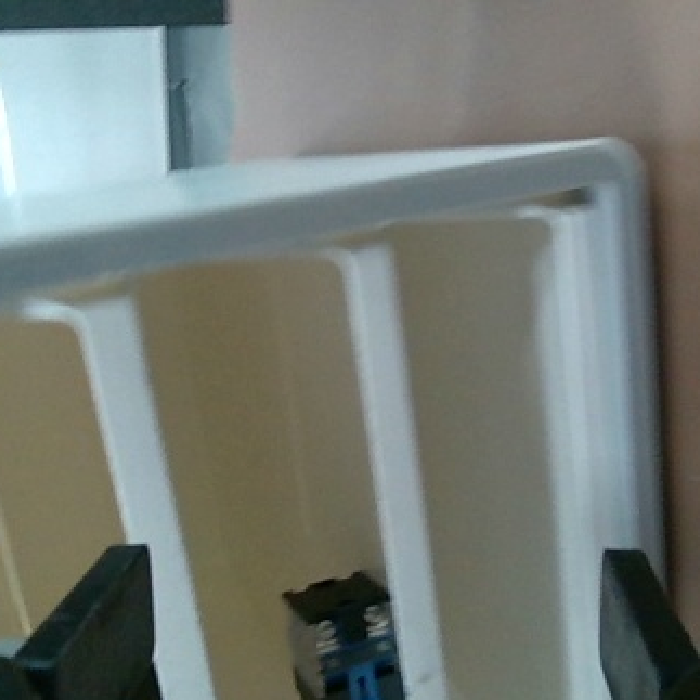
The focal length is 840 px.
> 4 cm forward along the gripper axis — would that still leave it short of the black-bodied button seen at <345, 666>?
Yes.
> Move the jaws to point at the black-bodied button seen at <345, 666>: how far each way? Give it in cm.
1.5 to the left, then 6.3 down
